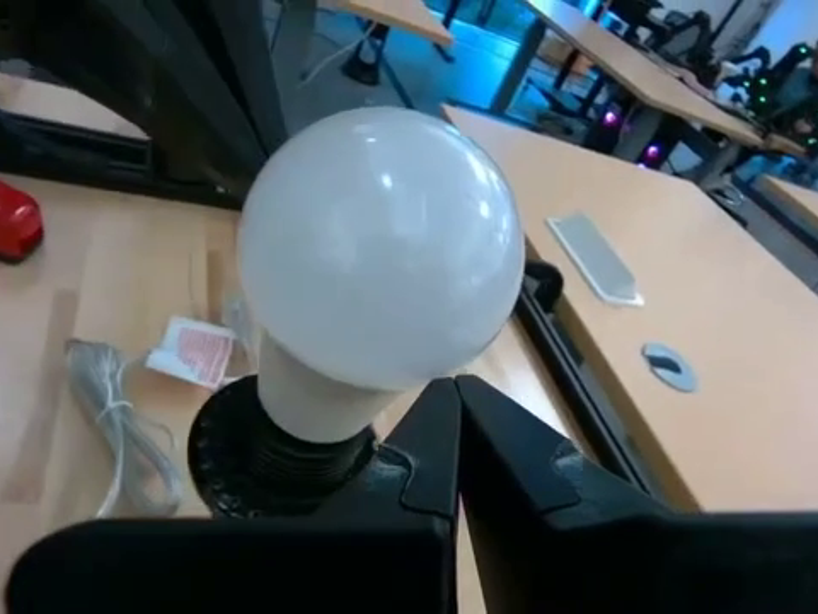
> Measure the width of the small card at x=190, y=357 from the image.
4.9 centimeters.
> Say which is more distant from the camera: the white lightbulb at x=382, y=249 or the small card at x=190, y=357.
The small card.
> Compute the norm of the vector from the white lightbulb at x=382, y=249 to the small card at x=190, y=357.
35.0 centimeters.
